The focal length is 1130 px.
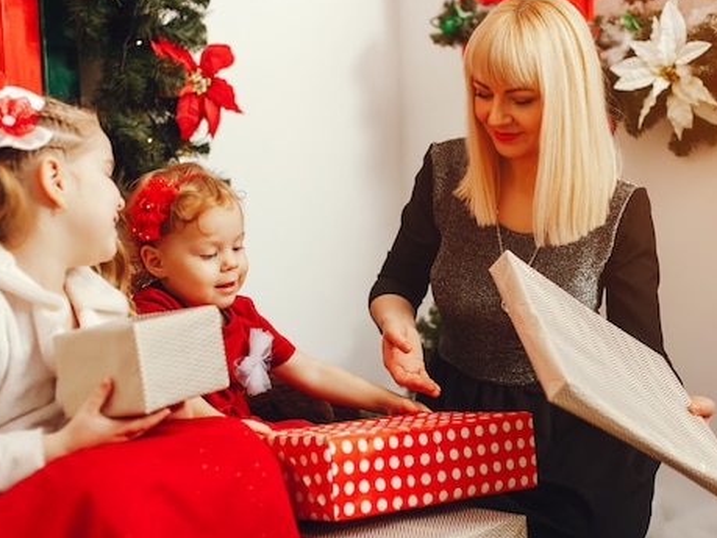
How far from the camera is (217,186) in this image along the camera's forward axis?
82.1 inches

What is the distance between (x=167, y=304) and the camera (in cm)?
205

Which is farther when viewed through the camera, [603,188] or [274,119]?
[274,119]

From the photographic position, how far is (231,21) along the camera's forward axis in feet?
9.67

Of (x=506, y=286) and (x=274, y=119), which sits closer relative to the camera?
(x=506, y=286)

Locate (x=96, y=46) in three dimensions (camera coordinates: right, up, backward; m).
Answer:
(-0.56, 0.47, -2.42)

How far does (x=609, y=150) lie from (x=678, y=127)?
2.02 feet

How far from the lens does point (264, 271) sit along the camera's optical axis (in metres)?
3.05

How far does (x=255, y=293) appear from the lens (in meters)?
3.03

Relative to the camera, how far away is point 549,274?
2133 millimetres

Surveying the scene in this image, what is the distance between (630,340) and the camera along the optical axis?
191 centimetres

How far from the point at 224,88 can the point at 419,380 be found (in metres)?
0.84

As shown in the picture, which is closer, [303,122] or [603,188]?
[603,188]

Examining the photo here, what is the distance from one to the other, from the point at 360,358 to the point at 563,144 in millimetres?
1393

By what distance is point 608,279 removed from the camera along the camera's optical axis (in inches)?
84.3

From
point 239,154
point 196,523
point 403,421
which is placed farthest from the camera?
point 239,154

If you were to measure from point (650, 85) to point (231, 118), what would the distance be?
106cm

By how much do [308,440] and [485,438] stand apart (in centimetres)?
31

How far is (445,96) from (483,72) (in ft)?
3.91

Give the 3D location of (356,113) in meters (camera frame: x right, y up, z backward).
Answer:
(0.00, 0.45, -3.29)

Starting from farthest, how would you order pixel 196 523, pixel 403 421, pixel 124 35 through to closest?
pixel 124 35 > pixel 403 421 > pixel 196 523

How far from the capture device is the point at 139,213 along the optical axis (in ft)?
6.81

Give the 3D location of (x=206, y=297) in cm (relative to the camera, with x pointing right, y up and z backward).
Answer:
(-28, -5, -206)
